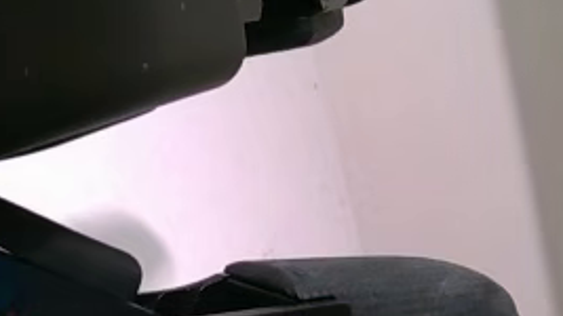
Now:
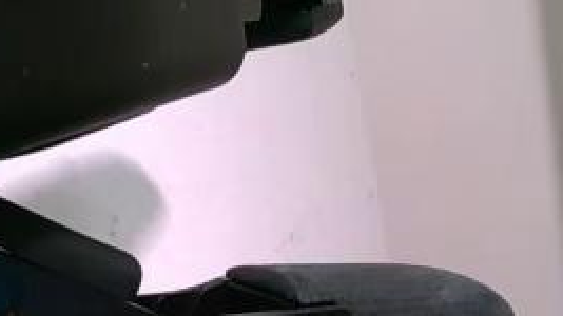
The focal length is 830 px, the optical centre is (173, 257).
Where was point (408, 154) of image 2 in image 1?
[376, 158]
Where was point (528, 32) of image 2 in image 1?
[484, 31]
